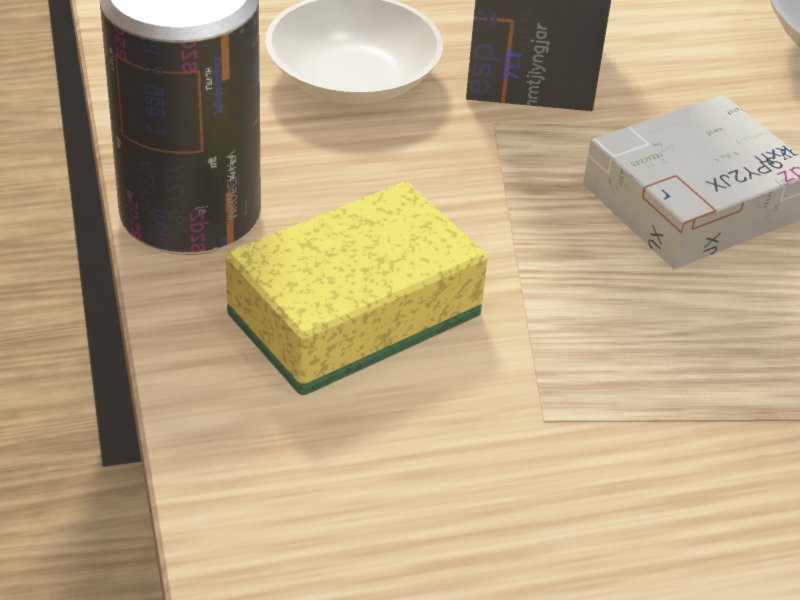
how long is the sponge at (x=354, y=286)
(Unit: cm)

10.3

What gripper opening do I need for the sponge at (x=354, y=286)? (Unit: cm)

7.0

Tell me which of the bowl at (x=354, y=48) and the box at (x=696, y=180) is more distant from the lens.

bowl

